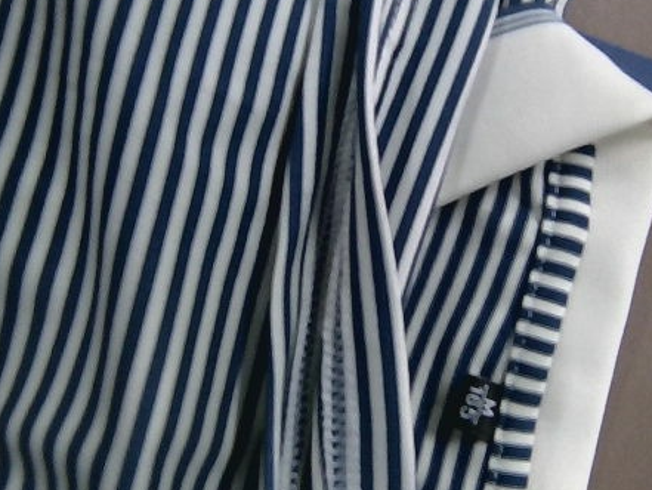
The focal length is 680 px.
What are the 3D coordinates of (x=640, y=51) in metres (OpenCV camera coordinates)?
(0.086, -0.053, 0.184)

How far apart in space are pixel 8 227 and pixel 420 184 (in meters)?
0.09

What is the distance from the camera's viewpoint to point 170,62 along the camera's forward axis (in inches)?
5.85

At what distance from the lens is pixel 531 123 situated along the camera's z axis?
16.5 centimetres

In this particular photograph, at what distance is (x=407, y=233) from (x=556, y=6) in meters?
0.07

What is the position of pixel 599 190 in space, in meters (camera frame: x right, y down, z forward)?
(0.070, -0.014, 0.172)

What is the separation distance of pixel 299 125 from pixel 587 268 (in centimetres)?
8.1

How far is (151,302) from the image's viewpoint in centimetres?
14.7

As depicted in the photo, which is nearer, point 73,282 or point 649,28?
point 73,282

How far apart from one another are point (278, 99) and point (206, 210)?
0.098ft

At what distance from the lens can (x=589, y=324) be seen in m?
0.17

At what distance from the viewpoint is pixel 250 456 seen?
0.16 meters

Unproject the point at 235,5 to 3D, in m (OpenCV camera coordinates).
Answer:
(-0.020, -0.053, 0.153)

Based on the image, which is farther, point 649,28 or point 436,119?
point 649,28

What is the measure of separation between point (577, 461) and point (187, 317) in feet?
0.35

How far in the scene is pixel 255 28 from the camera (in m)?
0.15

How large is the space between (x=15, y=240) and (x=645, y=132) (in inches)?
6.01

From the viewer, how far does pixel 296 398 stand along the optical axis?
154mm

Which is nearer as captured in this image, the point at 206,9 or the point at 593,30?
the point at 206,9

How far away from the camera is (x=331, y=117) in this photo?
15.7 cm

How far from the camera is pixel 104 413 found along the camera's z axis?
0.483ft
